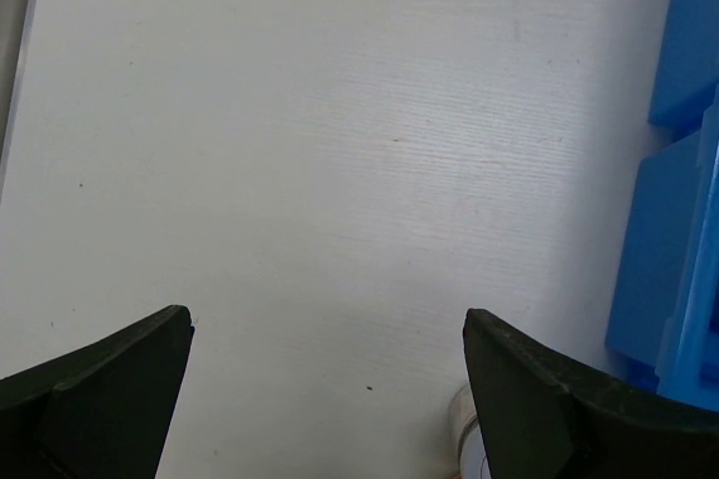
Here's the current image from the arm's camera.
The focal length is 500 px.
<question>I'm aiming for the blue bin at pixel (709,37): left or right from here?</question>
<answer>Right.</answer>
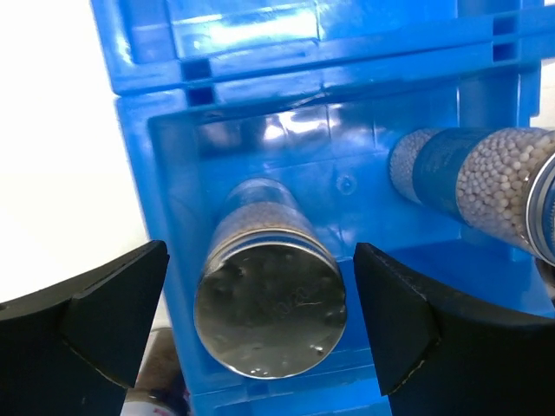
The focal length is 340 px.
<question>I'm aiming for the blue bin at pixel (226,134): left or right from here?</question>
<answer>Left.</answer>
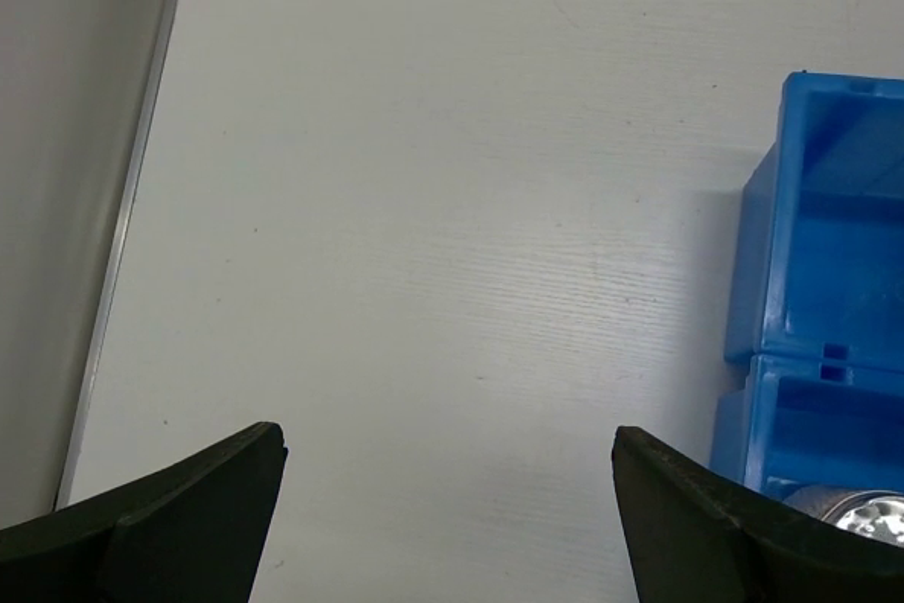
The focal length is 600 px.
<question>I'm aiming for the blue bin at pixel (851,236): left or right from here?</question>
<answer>Right.</answer>
